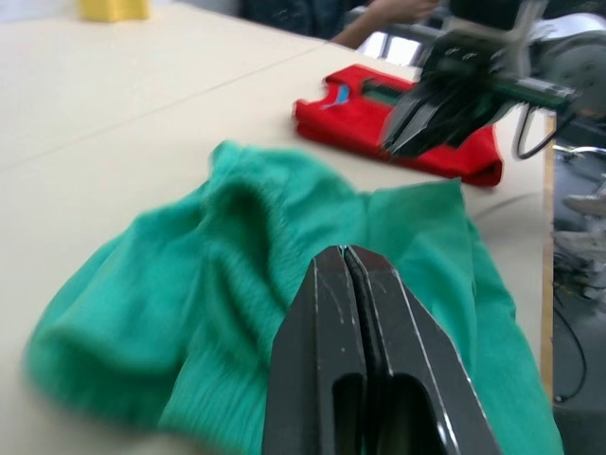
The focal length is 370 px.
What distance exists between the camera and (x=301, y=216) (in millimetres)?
221

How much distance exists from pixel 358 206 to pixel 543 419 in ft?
0.489

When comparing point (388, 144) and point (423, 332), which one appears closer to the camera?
point (423, 332)

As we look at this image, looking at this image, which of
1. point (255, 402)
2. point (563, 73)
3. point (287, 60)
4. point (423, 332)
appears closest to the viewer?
point (423, 332)

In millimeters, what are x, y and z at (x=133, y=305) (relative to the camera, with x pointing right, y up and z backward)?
(-68, -32, -150)

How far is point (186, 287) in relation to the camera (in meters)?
0.161

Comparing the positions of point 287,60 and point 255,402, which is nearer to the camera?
point 255,402

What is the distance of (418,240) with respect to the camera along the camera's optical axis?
212mm

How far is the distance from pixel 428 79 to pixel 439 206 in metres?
0.079

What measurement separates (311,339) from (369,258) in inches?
1.02

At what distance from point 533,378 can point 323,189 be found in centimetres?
15.0

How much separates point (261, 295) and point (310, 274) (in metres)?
0.076

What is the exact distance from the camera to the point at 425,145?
225 millimetres

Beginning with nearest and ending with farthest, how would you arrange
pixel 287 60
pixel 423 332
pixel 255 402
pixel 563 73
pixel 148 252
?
pixel 423 332
pixel 255 402
pixel 148 252
pixel 563 73
pixel 287 60

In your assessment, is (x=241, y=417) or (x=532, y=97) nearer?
(x=241, y=417)

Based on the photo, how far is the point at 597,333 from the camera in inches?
9.74

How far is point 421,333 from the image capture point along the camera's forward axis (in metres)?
0.064

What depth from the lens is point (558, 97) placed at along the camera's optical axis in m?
0.201

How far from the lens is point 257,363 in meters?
0.130

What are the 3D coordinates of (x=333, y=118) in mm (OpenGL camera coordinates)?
(33, 111, -384)

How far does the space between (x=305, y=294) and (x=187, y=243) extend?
129 millimetres

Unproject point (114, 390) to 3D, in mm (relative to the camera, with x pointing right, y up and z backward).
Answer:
(-69, -60, -137)

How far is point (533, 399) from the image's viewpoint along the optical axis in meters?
0.167
